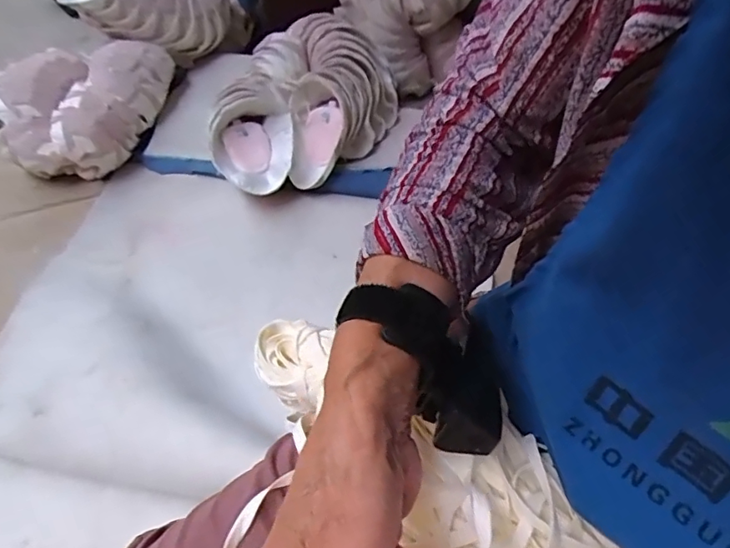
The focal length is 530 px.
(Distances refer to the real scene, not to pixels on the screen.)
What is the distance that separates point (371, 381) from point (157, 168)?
1.13 m

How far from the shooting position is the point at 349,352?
0.23 metres

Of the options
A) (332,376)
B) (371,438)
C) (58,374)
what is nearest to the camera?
(371,438)

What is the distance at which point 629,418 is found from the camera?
23.3cm

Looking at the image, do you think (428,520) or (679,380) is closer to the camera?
(679,380)

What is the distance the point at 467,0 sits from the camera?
3.968 ft

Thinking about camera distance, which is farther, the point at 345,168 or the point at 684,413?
the point at 345,168

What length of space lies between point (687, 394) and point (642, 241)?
71mm

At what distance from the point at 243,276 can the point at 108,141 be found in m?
0.46

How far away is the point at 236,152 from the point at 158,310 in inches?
14.10

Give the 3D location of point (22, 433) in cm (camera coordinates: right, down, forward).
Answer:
(-45.4, 21.4, 72.4)

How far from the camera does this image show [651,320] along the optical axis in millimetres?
217

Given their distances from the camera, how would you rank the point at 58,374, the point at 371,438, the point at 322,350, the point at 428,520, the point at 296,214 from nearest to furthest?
the point at 371,438, the point at 428,520, the point at 322,350, the point at 58,374, the point at 296,214

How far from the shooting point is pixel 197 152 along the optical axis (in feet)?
4.22

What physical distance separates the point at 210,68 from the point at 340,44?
0.43 m

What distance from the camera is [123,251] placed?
1038 millimetres

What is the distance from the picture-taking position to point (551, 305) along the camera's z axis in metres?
0.26

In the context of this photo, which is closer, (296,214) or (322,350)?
(322,350)

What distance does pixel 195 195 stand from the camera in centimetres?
117.4

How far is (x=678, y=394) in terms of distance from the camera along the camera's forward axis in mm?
217

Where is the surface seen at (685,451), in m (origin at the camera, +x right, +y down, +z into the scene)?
(0.142, 0.078, 0.217)

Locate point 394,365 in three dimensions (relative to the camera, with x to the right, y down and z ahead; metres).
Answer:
(0.013, 0.042, 0.235)

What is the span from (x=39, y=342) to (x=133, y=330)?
12.4cm
